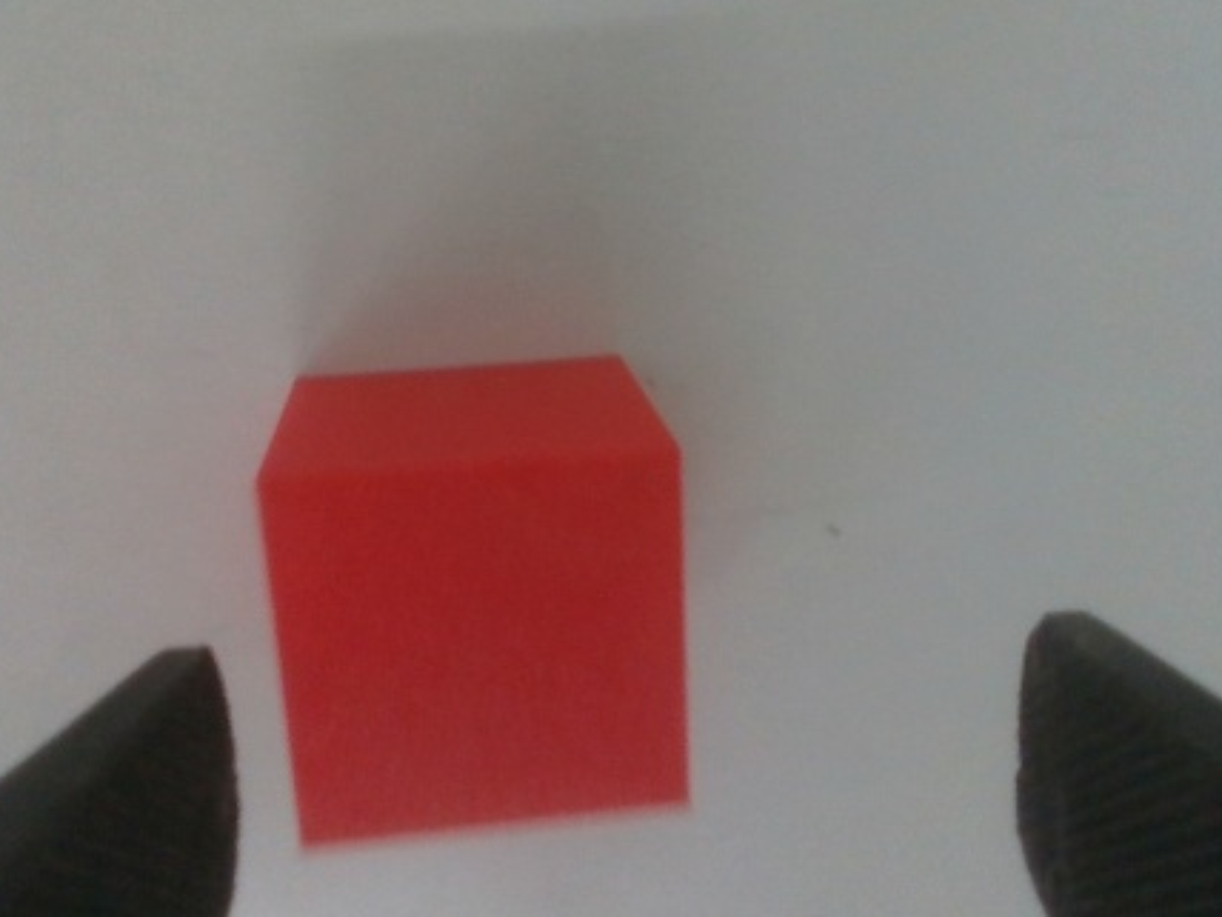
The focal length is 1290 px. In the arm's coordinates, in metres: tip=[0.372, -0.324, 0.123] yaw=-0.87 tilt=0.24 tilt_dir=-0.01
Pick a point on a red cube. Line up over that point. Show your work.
Red cube: at (472, 484)
Spot straight below the gripper: (603, 613)
Gap right in the picture ≈ -0.014 m
Gap up in the picture ≈ 0.017 m
Picture right, in the arm's axes = (cos(yaw), sin(yaw)) = (cos(-0.87), sin(-0.87)) = (0.645, -0.764)
Picture up, in the arm's axes = (-sin(yaw), cos(yaw)) = (0.764, 0.645)
Move = gap right × picture right + gap up × picture up = -0.014 × (0.645, -0.764) + 0.017 × (0.764, 0.645) = (0.004, 0.022) m
Goal = tip + move = (0.372, -0.324) + (0.004, 0.022) = (0.376, -0.302) m
Distance to move = √(0.004² + 0.022²) = 0.022 m
Lined up to begin with (within 0.02 m)? 0.022 ≥ 0.02, so no
